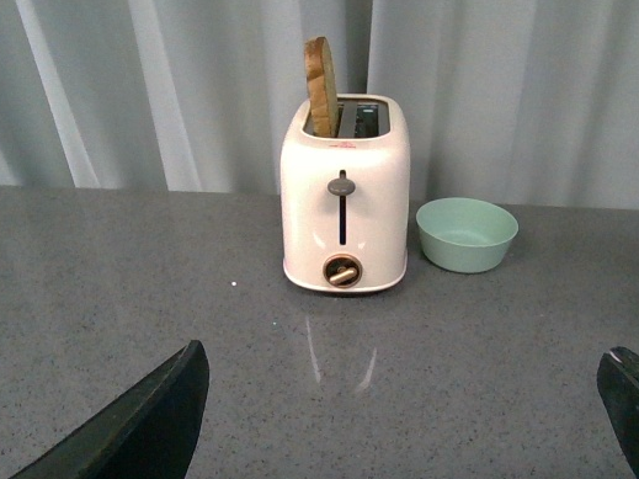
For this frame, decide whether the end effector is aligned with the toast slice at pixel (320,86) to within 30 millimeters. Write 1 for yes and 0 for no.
0

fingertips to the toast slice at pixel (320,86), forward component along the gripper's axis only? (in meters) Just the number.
0.429

